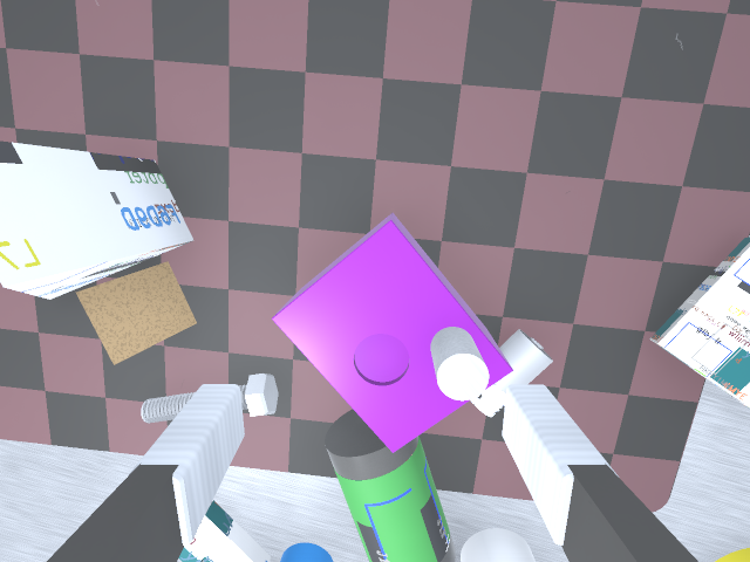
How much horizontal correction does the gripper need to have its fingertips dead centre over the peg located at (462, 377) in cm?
3.7
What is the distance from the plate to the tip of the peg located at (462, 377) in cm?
3.1
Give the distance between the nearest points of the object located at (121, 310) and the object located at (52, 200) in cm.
0.5
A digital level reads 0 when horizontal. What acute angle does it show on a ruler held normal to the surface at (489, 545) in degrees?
2
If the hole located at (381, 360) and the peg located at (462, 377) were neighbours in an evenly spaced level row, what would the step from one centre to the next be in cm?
3.5
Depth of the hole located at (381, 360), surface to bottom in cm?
0.4
